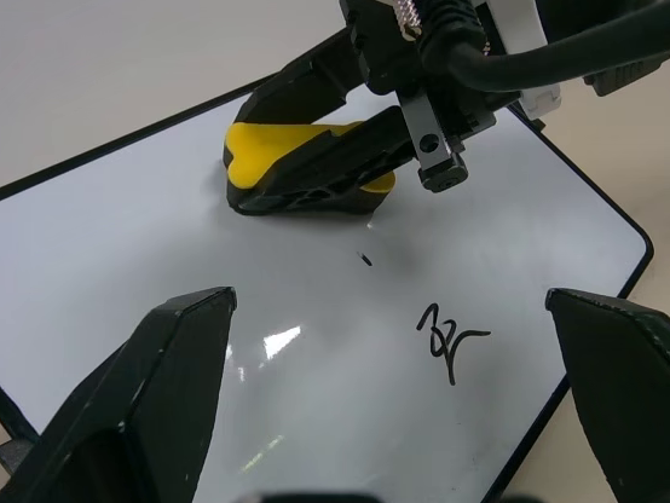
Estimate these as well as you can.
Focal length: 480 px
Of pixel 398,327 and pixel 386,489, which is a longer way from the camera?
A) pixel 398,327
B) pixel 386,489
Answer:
A) pixel 398,327
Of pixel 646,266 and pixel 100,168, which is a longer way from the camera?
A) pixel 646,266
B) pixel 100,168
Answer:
A) pixel 646,266
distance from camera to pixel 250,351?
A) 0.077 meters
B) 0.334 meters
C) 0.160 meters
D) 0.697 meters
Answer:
C) 0.160 meters
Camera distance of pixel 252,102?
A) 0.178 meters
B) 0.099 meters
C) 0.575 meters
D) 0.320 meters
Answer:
A) 0.178 meters
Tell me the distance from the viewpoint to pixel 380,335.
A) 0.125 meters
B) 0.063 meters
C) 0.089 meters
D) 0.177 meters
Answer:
D) 0.177 meters
